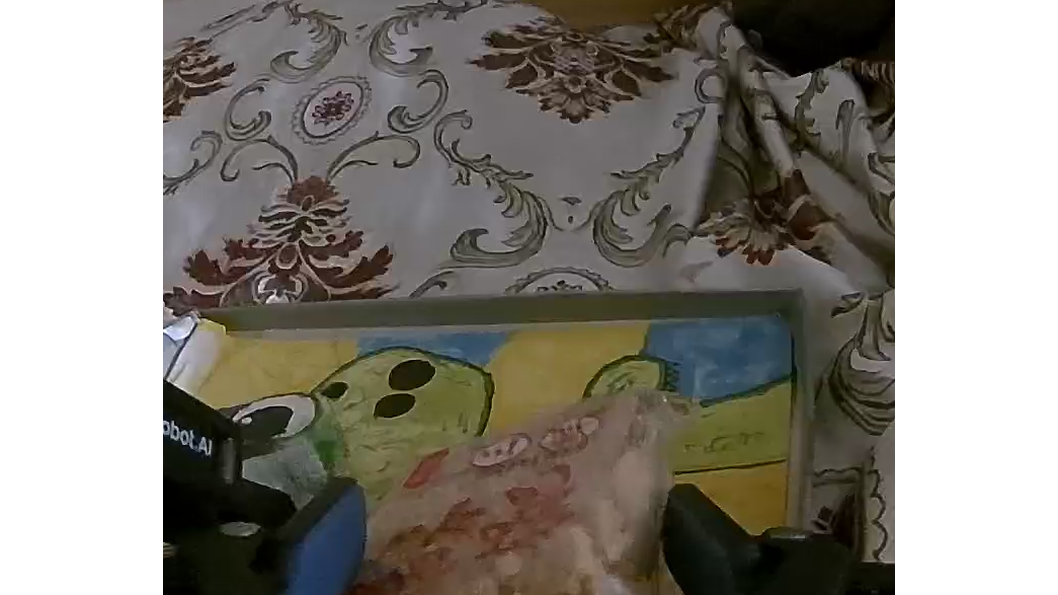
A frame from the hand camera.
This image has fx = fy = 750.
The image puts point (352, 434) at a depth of 13 inches.
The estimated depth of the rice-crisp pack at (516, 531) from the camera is 5 inches.
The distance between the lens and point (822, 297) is 13 inches.
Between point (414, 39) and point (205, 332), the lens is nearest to point (205, 332).
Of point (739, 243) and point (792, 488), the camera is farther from point (739, 243).
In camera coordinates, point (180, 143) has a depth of 23 inches.
